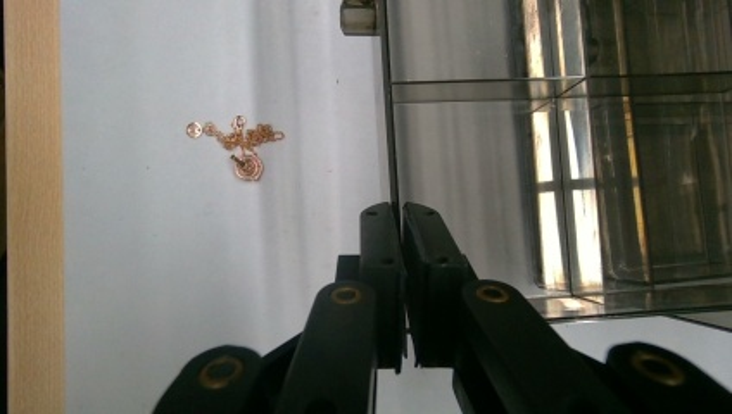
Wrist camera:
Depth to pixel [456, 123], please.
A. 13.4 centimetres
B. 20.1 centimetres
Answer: B
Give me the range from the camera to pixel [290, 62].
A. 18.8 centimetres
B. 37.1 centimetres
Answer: A
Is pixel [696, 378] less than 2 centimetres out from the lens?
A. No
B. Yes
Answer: A
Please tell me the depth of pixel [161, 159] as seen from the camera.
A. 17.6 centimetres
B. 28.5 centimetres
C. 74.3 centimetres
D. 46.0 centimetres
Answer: A
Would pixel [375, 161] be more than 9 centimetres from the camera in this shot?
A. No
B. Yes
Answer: B
